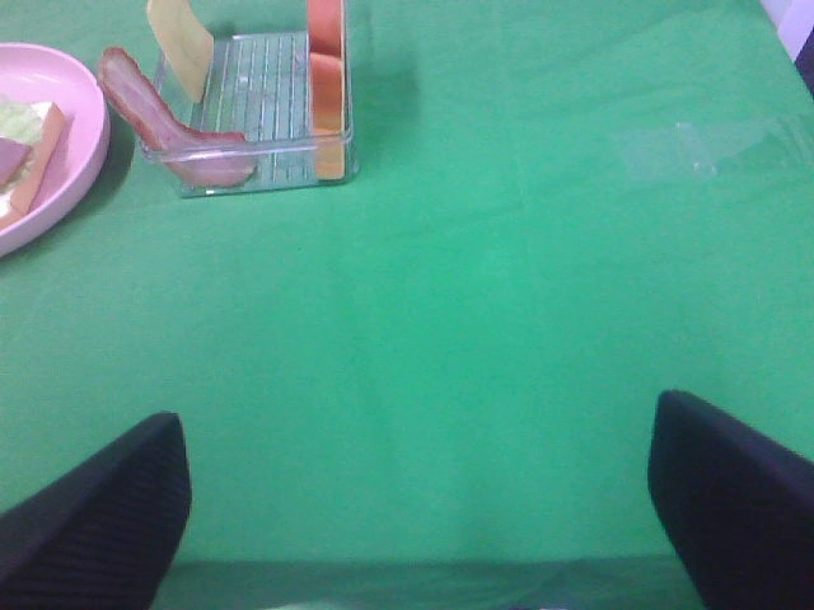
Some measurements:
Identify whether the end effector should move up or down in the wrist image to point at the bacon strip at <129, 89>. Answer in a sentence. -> To point straight at the bacon strip at <129, 89>, the robot's hand shifts in its camera picture up.
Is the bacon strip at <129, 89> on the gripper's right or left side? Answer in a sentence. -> To reach the bacon strip at <129, 89>, the hand has to go left.
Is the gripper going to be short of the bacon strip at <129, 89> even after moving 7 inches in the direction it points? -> yep
